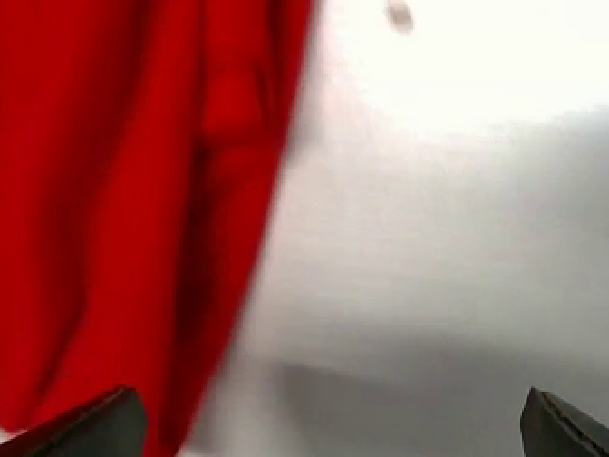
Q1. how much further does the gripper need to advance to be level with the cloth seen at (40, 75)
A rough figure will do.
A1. 6 cm

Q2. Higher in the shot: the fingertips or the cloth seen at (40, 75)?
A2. The cloth seen at (40, 75)

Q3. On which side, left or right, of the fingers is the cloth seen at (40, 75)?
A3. Left

